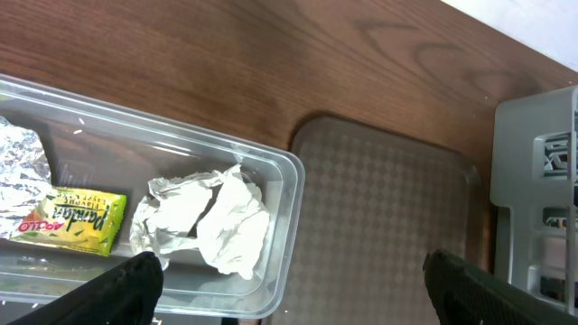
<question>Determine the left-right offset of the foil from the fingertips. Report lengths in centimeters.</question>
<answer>22.8 to the left</answer>
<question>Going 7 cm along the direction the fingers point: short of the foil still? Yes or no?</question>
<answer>Yes</answer>
